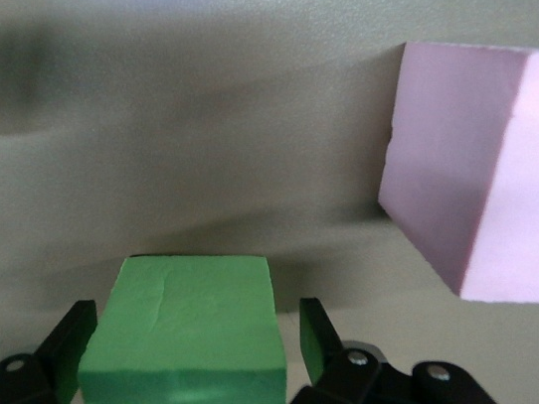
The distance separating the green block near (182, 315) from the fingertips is 4.0 cm.
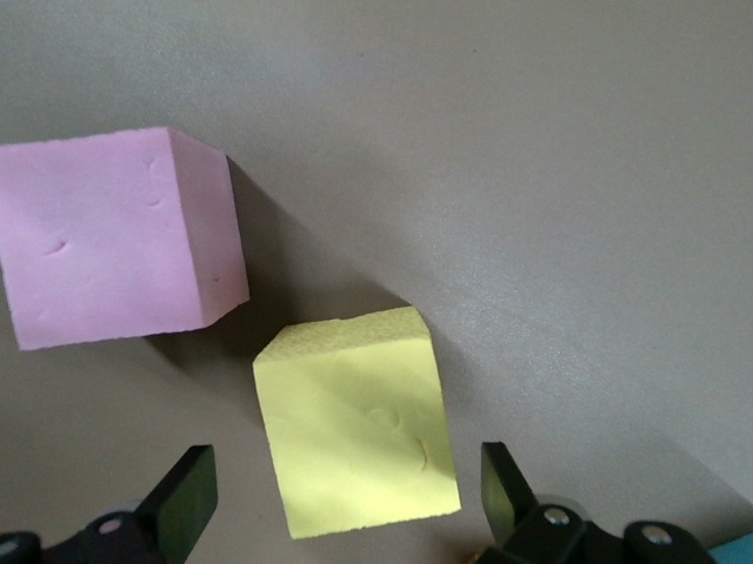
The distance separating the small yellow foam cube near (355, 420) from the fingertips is 2.2 cm.
